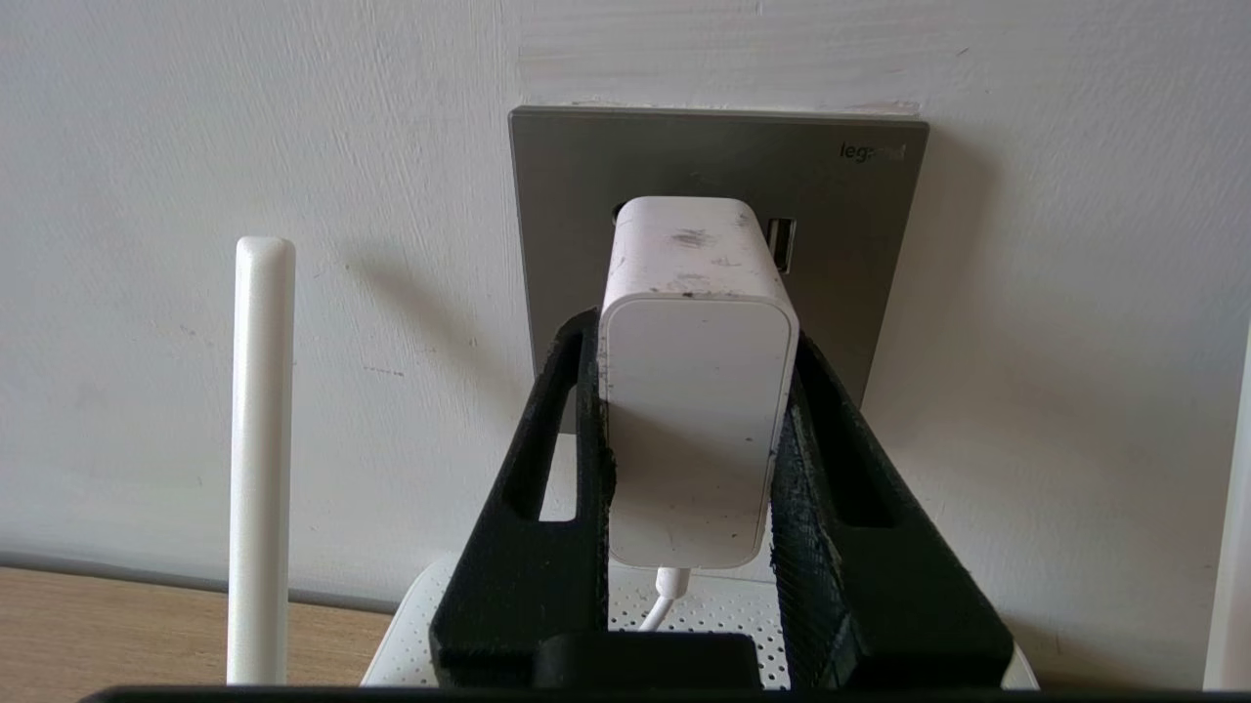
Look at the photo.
### What is the longest dimension of the adapter at (696, 391), in mm?
71 mm.

### What's the length of the vector from the wall socket at (841, 243) to the adapter at (696, 391), in mm?
54 mm.

### For my depth test, please say which of the adapter at (696, 391) and the wall socket at (841, 243) is the farther object.
The wall socket.

### teleop here, will the adapter at (696, 391) fit between the pads at 14 mm open?
No.

